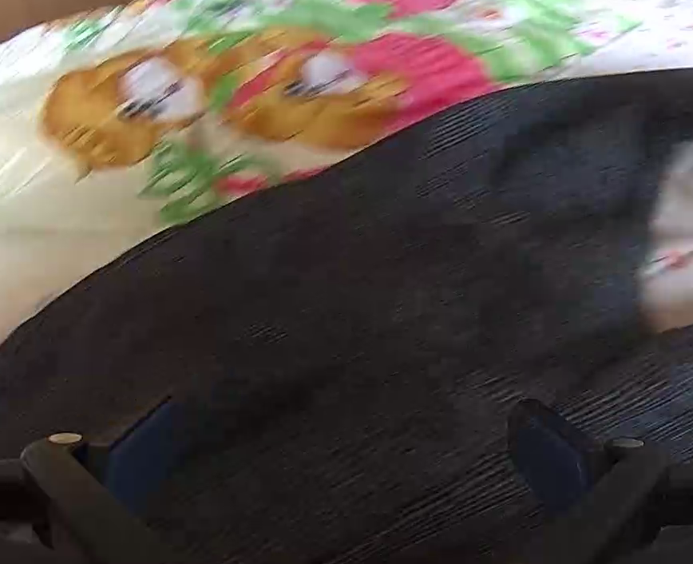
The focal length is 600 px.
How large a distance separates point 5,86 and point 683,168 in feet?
2.045

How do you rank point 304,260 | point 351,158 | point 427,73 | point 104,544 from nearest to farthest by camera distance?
point 104,544 → point 304,260 → point 351,158 → point 427,73

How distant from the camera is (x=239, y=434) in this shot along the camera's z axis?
18.9 centimetres

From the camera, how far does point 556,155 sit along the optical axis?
28.6 centimetres

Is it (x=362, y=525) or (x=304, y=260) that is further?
(x=304, y=260)

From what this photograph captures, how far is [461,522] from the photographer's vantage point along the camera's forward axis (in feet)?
0.513

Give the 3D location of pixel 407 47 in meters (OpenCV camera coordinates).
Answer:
(0.048, -0.182, 0.437)

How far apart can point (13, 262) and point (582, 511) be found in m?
0.320

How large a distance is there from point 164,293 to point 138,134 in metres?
0.240

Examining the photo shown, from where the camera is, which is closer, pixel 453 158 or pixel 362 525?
pixel 362 525

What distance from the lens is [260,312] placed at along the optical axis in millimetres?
232

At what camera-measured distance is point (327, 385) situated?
19.9 centimetres

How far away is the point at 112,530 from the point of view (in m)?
0.069

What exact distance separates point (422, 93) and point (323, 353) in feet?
0.819

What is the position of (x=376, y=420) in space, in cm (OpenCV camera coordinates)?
(0.9, 4.3, 18.4)

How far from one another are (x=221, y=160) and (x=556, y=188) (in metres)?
0.235

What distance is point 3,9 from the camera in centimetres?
149.2

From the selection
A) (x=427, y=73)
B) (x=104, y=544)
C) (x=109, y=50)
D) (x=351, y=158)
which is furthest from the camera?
(x=109, y=50)

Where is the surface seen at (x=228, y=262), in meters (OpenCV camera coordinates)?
(-0.052, -0.008, 0.258)

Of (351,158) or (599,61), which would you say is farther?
(599,61)

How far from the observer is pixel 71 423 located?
209mm

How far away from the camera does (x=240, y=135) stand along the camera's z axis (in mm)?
412

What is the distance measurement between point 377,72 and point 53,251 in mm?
259
